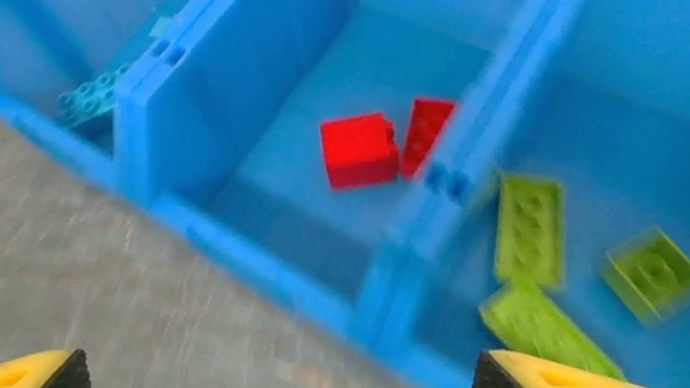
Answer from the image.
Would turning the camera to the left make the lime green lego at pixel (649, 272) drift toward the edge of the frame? Yes
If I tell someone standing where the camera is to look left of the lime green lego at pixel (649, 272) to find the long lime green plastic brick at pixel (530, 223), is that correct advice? Yes
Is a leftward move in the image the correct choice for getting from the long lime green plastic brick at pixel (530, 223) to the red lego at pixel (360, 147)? Yes
